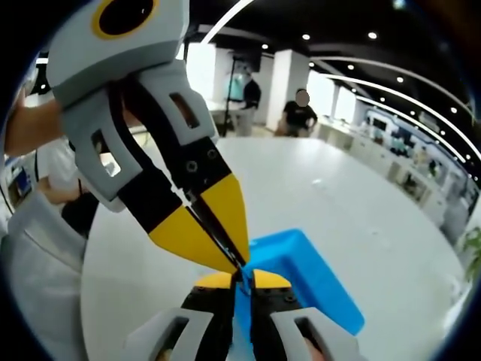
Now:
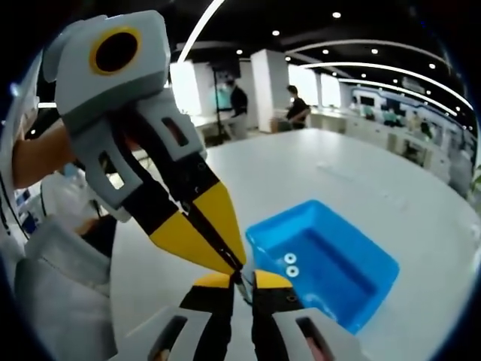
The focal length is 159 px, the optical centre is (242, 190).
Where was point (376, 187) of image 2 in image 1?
[368, 221]
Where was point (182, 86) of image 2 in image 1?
[198, 66]
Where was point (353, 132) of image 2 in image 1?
[358, 152]
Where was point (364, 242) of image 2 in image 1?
[336, 288]
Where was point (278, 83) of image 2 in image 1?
[295, 85]
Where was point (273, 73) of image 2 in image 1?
[293, 75]
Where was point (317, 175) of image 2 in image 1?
[310, 195]
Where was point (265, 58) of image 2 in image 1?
[289, 58]
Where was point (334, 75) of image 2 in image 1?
[353, 91]
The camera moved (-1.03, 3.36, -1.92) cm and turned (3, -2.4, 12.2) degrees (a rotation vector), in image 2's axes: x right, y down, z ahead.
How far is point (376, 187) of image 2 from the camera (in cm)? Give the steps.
Same point in image 1: (368, 221)
Lens distortion: too large to triangulate
Estimated depth ≈ 32.8 cm
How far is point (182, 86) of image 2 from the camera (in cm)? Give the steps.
Same point in image 1: (198, 66)
Lens distortion: too large to triangulate
Estimated depth ≈ 279.2 cm
